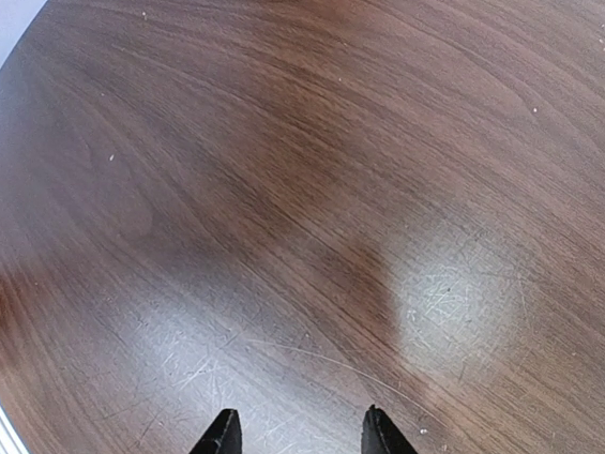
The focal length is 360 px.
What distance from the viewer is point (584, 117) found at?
0.167m

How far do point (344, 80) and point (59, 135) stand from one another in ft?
0.867

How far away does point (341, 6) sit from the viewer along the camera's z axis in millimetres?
224

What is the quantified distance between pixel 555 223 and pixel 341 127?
13.4 cm

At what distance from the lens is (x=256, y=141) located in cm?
22.0

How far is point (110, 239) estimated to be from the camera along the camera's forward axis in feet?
0.782

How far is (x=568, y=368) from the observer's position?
0.482ft

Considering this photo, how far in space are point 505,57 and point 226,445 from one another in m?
0.243

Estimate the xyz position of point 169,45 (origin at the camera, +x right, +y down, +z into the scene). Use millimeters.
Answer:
(-109, -151, 261)

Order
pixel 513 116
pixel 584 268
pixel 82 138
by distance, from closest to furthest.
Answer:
pixel 584 268
pixel 513 116
pixel 82 138

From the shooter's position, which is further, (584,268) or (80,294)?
(80,294)

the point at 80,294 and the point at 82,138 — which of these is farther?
the point at 82,138

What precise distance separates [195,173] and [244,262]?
0.227ft

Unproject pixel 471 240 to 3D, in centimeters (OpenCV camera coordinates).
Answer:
(8.8, 0.7, 17.5)

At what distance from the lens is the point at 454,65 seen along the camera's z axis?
0.195m

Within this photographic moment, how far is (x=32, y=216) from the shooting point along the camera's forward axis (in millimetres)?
273

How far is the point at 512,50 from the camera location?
18.6 cm

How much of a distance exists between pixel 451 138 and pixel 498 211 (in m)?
0.048

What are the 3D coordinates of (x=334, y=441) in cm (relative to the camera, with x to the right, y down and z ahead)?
(1.8, 11.6, 17.3)

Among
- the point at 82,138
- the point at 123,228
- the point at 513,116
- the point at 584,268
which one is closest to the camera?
the point at 584,268

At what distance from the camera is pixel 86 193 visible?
0.838ft

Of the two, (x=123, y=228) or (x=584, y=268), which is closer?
(x=584, y=268)

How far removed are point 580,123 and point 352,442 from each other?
22.6cm
